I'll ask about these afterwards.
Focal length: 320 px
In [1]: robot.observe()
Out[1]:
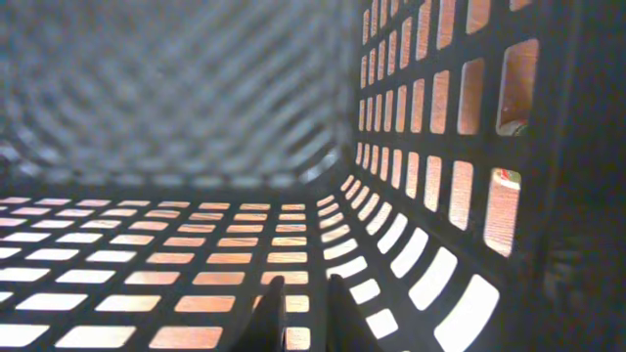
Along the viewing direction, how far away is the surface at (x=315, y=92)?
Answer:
0.287 metres
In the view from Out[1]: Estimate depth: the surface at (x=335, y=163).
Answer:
0.297 metres
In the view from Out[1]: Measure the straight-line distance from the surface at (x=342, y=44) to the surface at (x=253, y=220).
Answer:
0.171 metres
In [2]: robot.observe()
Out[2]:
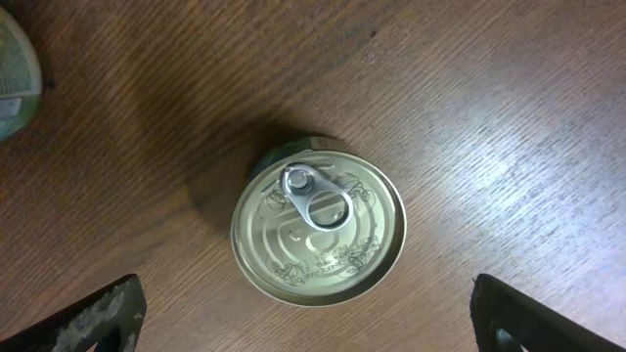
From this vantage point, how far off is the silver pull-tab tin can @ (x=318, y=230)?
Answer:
0.139 metres
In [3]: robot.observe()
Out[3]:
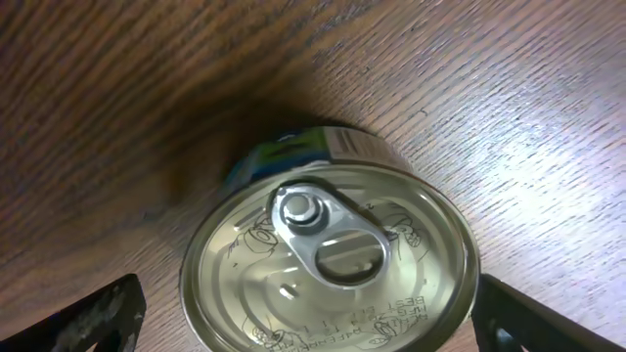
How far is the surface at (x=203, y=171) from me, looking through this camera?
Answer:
0.103 metres
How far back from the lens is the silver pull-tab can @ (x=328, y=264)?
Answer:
0.080 metres
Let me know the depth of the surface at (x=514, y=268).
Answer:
0.123 metres
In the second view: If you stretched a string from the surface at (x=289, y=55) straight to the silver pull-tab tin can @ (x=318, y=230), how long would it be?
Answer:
0.080 metres
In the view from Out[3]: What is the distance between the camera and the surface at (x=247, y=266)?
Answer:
0.080 metres
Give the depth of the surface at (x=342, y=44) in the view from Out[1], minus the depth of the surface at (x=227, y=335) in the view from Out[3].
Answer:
0.193 metres
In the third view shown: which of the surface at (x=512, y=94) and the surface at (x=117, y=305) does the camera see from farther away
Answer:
The surface at (x=512, y=94)
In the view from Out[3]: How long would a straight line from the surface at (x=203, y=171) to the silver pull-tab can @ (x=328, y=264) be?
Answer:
0.051 metres
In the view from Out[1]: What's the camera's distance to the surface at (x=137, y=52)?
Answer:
0.282 metres
